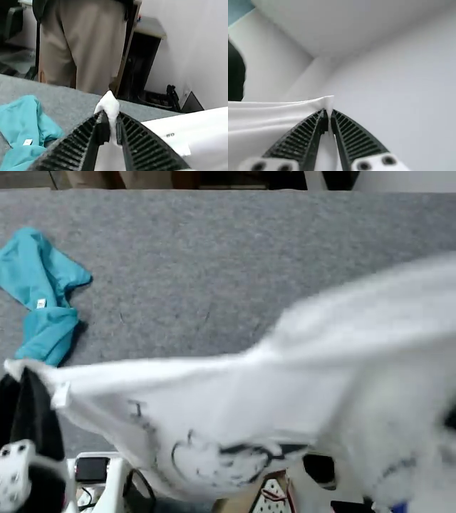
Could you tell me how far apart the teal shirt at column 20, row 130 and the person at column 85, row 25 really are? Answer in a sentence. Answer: The distance of the teal shirt at column 20, row 130 from the person at column 85, row 25 is about 15.7 inches.
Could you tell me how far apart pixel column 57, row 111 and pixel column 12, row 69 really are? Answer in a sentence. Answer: The distance of pixel column 57, row 111 from pixel column 12, row 69 is about 60.8 inches.
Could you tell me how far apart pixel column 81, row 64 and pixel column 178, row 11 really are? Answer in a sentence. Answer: The distance of pixel column 81, row 64 from pixel column 178, row 11 is about 44.8 inches.
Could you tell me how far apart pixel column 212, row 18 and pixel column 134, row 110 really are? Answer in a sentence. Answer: The distance of pixel column 212, row 18 from pixel column 134, row 110 is about 43.2 inches.
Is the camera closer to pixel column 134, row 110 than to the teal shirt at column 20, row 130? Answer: Nope
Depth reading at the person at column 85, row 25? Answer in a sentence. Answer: The person at column 85, row 25 sits 28.3 inches from the camera.
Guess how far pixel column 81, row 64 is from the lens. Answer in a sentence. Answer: Along the camera's viewing axis, pixel column 81, row 64 is 31.7 inches out.
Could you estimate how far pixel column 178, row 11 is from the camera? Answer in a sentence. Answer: The estimated depth of pixel column 178, row 11 from the camera is 64.0 inches.
